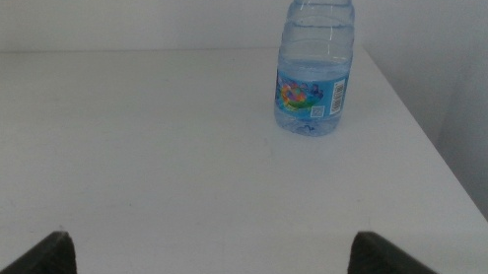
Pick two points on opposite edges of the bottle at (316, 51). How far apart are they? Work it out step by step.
Actual span ≈ 6.3 cm
Opposite edges: (280, 46), (351, 56)
Span in pixels = √((351 − 280)² + (56 − 46)²) = 72 px
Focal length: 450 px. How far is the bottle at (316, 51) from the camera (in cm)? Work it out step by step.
Distance = focal length × actual span / span in pixels = 450 × 6.3 / 72 = 39.4 cm
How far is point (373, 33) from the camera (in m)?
0.598
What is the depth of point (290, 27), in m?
0.395
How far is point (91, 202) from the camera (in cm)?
36.7
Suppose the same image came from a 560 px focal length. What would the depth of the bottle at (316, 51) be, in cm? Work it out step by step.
Distance = focal length × actual span / span in pixels = 560 × 6.3 / 72 = 49.0 cm
